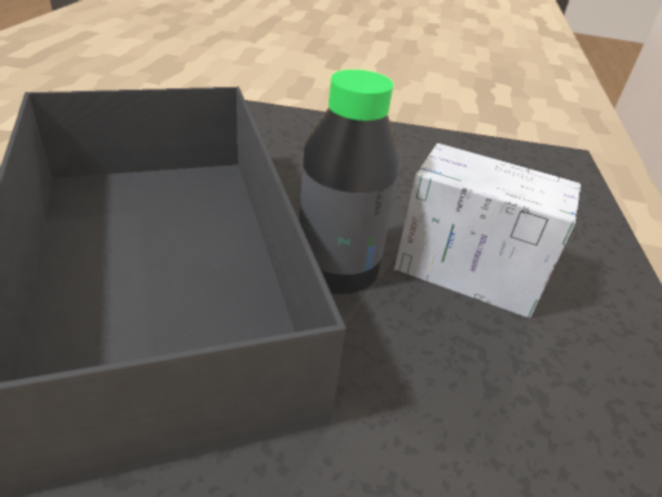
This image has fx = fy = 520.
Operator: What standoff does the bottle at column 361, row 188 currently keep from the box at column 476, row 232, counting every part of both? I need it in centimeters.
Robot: 1.0
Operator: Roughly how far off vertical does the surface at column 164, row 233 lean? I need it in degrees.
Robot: 90
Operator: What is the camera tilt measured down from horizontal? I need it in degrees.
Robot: 38
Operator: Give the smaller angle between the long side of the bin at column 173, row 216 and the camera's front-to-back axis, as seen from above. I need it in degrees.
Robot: 22
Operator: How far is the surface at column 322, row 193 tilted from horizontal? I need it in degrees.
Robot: 90
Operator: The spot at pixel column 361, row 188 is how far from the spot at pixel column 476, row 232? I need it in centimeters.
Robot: 7.2
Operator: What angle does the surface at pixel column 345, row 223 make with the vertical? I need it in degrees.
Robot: 0
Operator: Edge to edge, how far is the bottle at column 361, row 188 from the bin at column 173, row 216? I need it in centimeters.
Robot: 1.2
